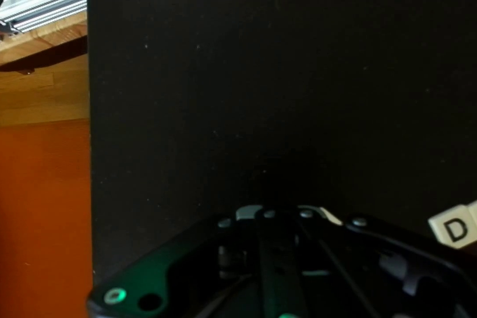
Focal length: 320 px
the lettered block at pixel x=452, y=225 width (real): 2 cm.
